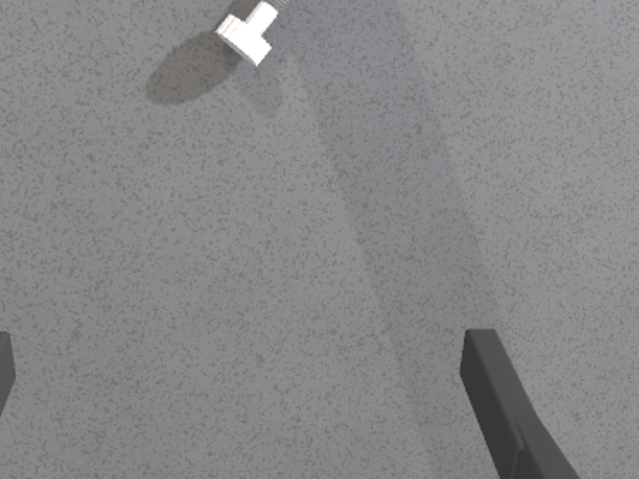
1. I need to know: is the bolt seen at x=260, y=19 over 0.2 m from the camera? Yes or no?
Yes.
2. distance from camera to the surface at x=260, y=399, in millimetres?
The distance between the lens and the surface at x=260, y=399 is 325 mm.
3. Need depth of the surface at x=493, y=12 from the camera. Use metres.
The depth of the surface at x=493, y=12 is 0.311 m.
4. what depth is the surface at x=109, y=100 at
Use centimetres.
The camera sees the surface at x=109, y=100 at a depth of 27.8 cm.
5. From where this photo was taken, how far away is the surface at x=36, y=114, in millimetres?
In this image, the depth of the surface at x=36, y=114 is roughly 273 mm.
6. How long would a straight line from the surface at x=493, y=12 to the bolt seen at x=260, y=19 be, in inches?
The segment joining the surface at x=493, y=12 and the bolt seen at x=260, y=19 has a length of 3.8 in.
